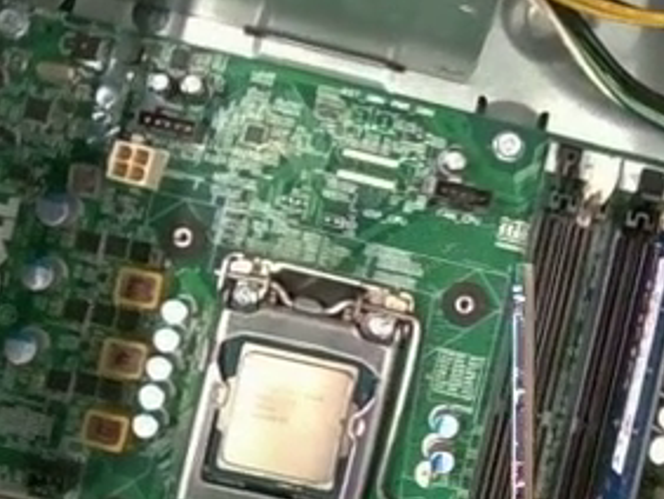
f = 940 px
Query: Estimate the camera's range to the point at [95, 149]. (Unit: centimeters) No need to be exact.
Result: 25cm
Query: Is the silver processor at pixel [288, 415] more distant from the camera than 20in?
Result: No
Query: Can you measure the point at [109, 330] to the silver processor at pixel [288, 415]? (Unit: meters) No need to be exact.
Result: 0.05m
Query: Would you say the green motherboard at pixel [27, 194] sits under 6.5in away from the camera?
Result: No
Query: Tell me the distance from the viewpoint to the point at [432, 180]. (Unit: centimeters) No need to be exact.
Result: 25cm
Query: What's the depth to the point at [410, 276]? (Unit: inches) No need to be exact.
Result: 10in
